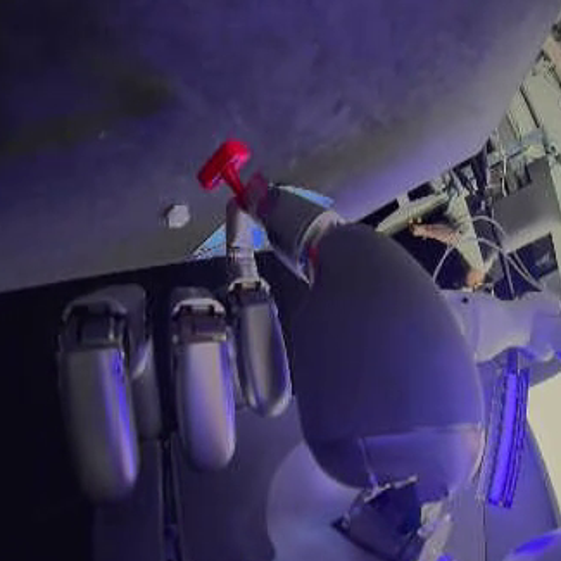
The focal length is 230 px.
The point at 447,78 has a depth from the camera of 166 millimetres.
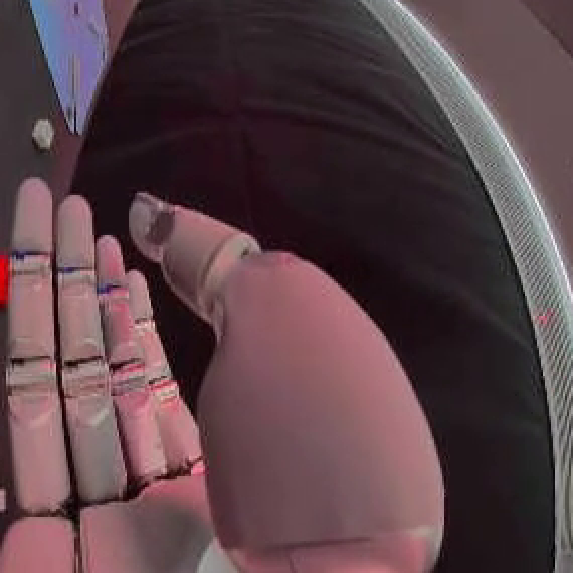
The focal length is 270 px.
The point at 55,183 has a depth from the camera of 218 millimetres.
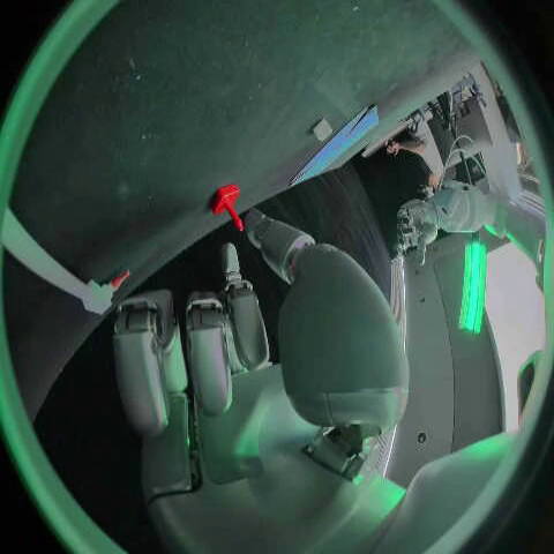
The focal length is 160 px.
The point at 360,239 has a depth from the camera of 1478 millimetres.
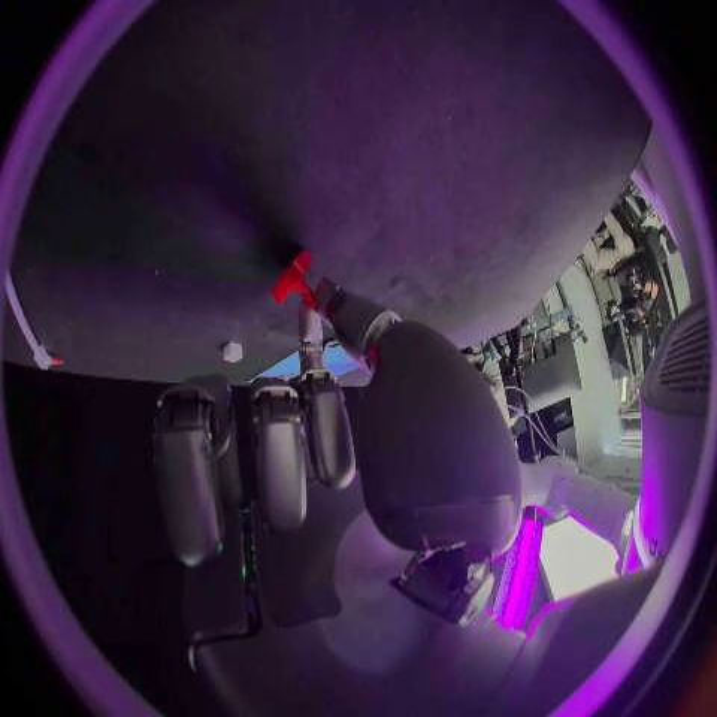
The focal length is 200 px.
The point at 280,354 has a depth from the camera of 264 millimetres.
